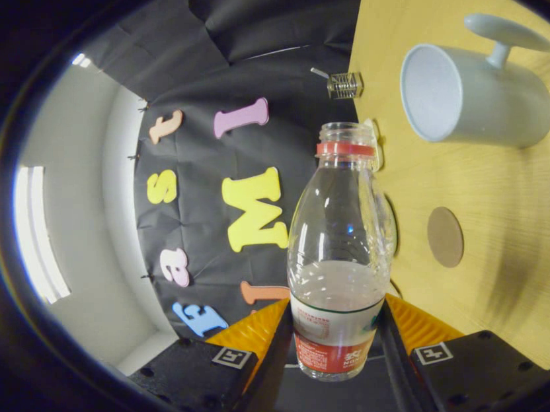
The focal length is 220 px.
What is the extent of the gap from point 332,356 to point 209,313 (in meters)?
1.170

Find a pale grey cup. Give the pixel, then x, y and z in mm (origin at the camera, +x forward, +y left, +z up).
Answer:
[475, 94], at (66, -106, 78)

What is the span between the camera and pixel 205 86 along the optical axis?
3.402ft

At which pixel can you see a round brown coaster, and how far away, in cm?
(445,236), 28.1 cm

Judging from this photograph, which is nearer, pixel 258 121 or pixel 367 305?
pixel 367 305

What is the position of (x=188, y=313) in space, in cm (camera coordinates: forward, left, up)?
(110.3, 58.7, -72.3)

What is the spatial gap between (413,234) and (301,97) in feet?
2.566

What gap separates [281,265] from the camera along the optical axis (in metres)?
0.852

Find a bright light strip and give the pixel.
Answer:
(39, 230)

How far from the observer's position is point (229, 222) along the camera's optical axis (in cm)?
95.5

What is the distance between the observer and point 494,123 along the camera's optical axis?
7.1 cm

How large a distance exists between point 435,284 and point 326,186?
417 millimetres

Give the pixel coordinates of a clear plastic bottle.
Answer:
(340, 249)

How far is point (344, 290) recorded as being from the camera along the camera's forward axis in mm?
97

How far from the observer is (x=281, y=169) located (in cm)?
85.4

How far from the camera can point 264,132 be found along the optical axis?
89.2 cm

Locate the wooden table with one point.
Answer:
[538,243]

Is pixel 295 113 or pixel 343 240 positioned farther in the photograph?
pixel 295 113

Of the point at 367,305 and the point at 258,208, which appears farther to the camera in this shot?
the point at 258,208

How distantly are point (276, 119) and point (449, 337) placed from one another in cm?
95.9

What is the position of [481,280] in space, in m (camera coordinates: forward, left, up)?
(0.178, -0.276, -0.123)

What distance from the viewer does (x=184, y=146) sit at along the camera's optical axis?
108.1 cm
